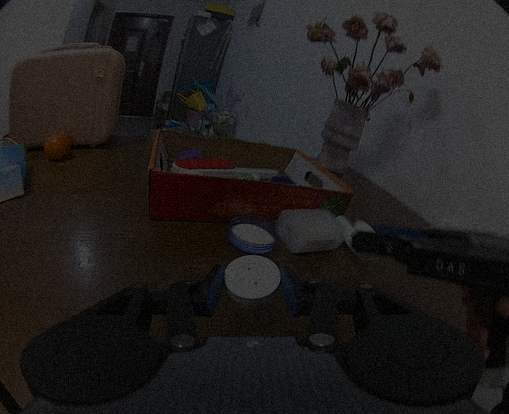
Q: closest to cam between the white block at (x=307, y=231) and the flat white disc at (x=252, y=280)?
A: the flat white disc
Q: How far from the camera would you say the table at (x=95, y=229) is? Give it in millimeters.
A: around 248 millimeters
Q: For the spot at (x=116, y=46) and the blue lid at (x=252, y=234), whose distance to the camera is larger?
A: the spot at (x=116, y=46)
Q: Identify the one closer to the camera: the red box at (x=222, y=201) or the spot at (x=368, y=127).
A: the red box at (x=222, y=201)
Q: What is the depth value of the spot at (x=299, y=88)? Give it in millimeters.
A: around 1293 millimeters
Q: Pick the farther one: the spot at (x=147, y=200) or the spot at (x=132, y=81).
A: the spot at (x=132, y=81)
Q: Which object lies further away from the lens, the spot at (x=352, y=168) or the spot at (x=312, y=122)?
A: the spot at (x=312, y=122)
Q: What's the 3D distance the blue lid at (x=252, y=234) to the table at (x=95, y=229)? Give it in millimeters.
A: around 202 millimeters
